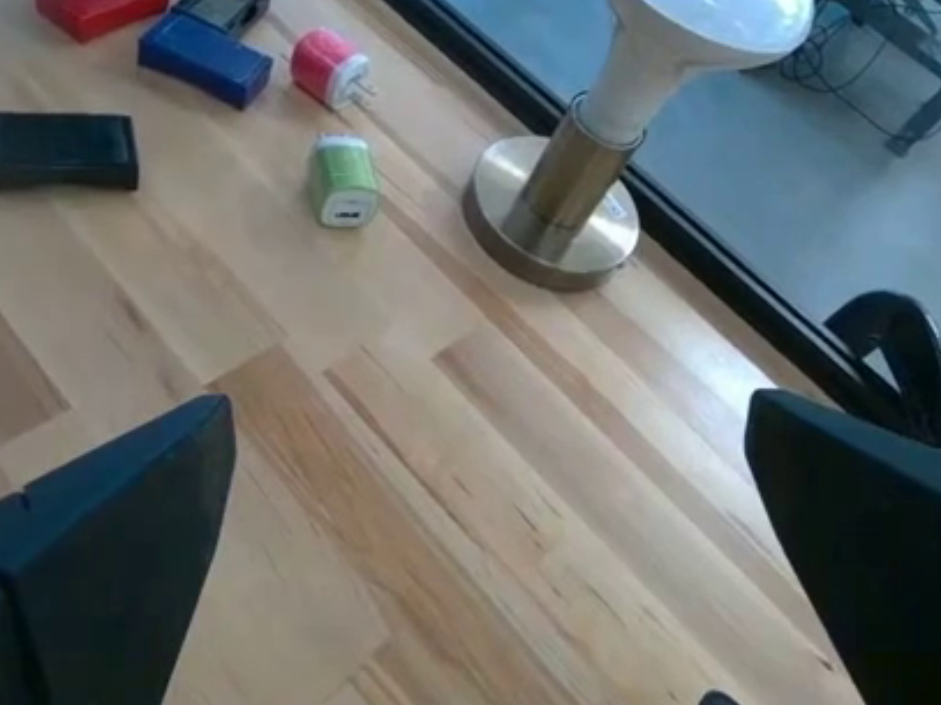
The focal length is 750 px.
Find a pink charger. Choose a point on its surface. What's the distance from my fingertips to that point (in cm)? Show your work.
Where the fingertips would meet: at (509, 417), depth ≈ 10.9 cm
Pink charger: at (331, 63), depth ≈ 40.9 cm
Ahead = object depth - fingertip depth = 40.9 - 10.9 = 30.0 cm
Right of the fingertips ≈ -6.8 cm
Down from the fingertips ≈ -14.2 cm
Total distance = sqrt(ahead^2 + right^2 + down^2) = sqrt(30.0^2 + (-6.8)^2 + (-14.2)^2) = 33.9 cm
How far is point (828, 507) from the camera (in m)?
0.089
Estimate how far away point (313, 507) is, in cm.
28.2
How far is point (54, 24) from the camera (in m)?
0.394
